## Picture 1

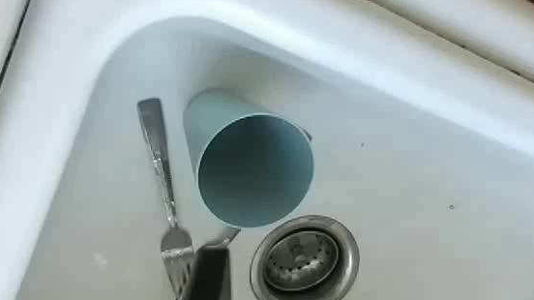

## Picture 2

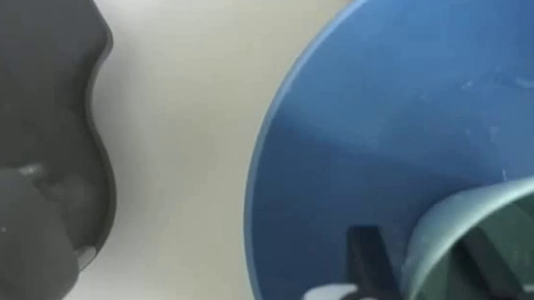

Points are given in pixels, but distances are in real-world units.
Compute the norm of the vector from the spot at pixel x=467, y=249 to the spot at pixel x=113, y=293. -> About 18.4 centimetres.
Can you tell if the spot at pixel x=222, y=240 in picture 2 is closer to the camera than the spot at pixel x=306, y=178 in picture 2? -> No.
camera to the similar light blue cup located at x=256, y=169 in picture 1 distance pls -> About 57.9 centimetres.
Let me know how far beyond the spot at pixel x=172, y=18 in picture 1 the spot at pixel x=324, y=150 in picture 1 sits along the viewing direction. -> About 26.6 centimetres.
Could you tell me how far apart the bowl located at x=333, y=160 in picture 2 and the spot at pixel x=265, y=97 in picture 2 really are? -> About 4.4 centimetres.
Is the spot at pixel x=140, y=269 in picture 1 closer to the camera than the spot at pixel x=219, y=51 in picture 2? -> No.
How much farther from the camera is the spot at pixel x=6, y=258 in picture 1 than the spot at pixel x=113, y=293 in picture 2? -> 11.0 centimetres.
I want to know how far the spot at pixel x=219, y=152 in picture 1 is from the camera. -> About 61.6 centimetres.
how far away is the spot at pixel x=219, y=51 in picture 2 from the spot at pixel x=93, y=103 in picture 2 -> About 5.5 centimetres.
